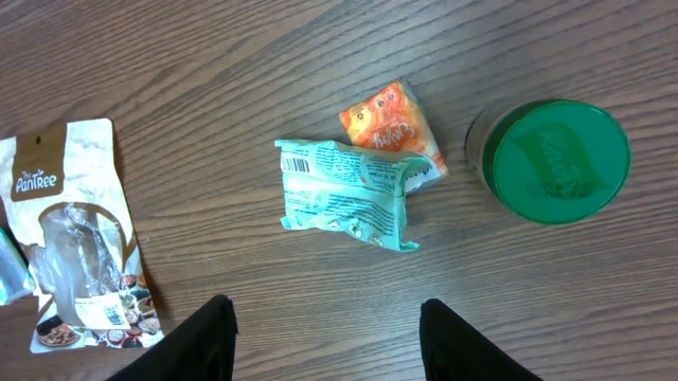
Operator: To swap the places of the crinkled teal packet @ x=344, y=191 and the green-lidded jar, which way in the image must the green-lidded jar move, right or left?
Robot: left
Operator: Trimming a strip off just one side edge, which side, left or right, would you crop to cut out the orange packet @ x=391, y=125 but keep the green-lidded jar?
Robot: left
